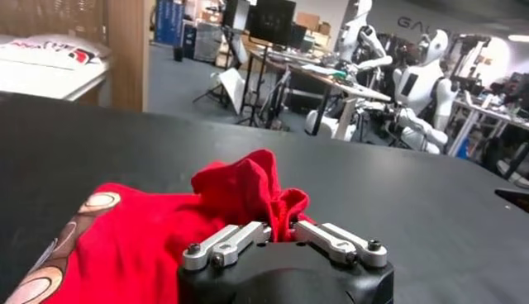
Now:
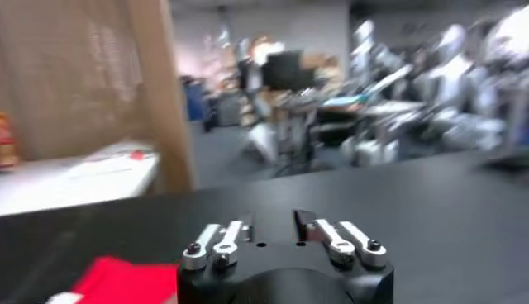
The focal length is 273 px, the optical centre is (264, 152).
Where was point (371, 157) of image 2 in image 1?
[332, 133]
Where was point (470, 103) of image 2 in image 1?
[432, 110]
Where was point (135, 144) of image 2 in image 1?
[82, 43]
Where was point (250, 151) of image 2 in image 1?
[217, 94]
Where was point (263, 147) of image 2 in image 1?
[230, 93]
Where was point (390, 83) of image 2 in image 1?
[369, 67]
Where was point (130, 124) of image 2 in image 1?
[82, 19]
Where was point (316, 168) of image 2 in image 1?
[277, 129]
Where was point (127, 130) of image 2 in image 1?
[78, 25]
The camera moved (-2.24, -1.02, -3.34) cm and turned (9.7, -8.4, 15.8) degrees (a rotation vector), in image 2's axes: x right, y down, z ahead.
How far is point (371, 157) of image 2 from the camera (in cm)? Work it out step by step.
Match in image 1: (332, 133)
Lens distortion: small
Corrected for the turn = (332, 133) rotated by (-9.7, 8.4, -15.8) degrees = (374, 155)
Shift in x = 374 - 371 = 3 px, too small to triangulate
Depth by eye ≈ 277.2 cm
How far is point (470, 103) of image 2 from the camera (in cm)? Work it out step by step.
Match in image 1: (432, 110)
Lens distortion: small
Corrected for the turn = (432, 110) rotated by (-9.7, 8.4, -15.8) degrees = (473, 101)
Shift in x = 473 - 470 = 3 px, too small to triangulate
Depth by eye ≈ 173.1 cm
